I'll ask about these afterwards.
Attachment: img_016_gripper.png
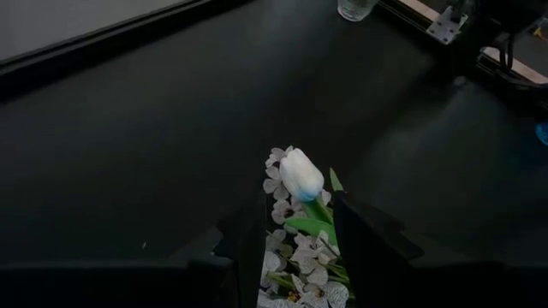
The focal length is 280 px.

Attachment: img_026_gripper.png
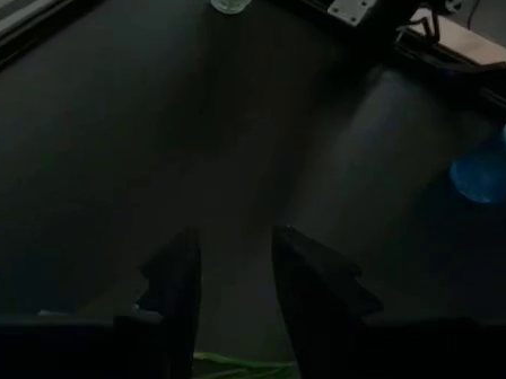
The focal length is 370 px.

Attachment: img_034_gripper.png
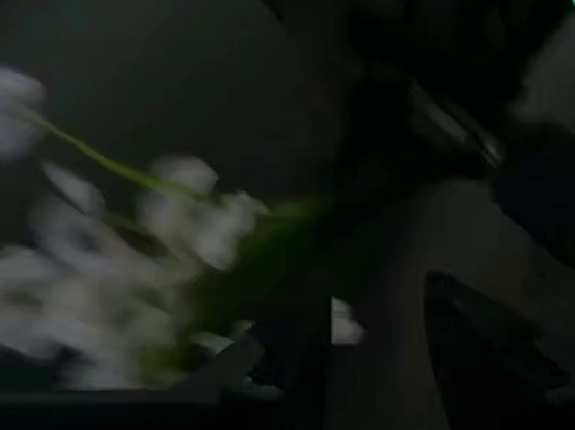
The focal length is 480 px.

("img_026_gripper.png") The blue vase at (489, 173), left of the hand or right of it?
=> right
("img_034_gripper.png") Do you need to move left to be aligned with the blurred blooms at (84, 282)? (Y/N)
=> Y.
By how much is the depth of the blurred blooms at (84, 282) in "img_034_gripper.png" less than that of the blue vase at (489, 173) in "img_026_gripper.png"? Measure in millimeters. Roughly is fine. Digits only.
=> 100
